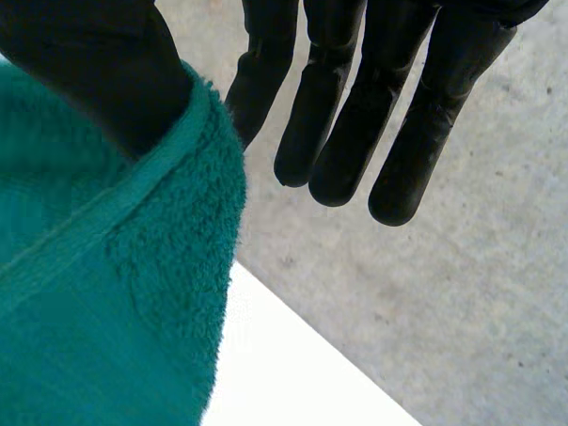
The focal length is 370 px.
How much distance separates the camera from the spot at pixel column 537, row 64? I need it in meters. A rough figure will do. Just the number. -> 0.63
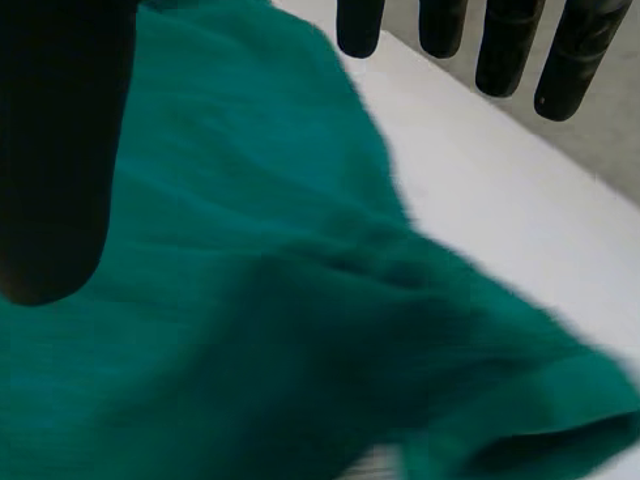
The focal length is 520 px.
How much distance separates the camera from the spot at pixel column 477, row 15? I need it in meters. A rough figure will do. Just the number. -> 0.67
